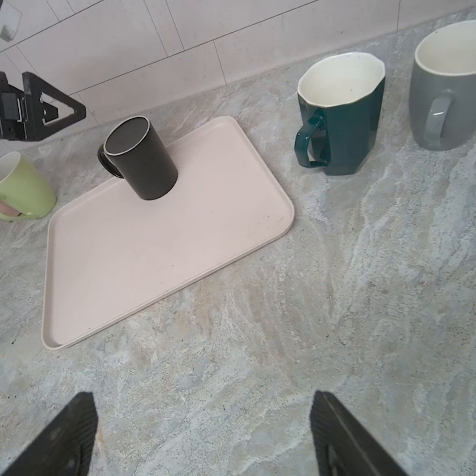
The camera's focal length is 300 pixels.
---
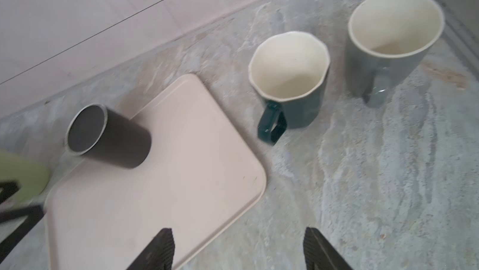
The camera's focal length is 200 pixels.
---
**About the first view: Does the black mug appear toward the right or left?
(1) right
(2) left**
(2)

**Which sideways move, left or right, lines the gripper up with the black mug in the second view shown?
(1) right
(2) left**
(2)

